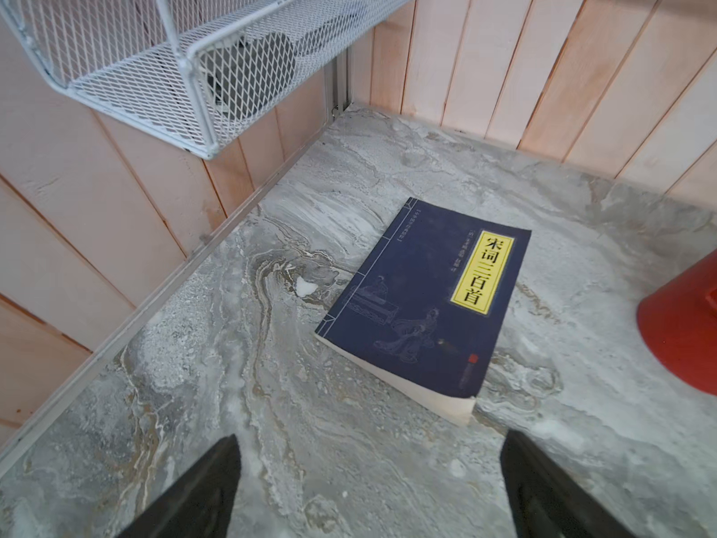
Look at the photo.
depth gap point (322, 99) vs point (79, 401): 8.5 in.
point (622, 387) depth from viewpoint: 8.9 in.
farther of point (169, 245) and the dark blue book seen at (428, 302): Point (169, 245).
distance to point (395, 156) minus distance to point (380, 345): 6.5 in.
distance from point (79, 401) to the dark blue book seen at (428, 302): 10.6 in.
point (101, 229) camera range: 10.8 in.
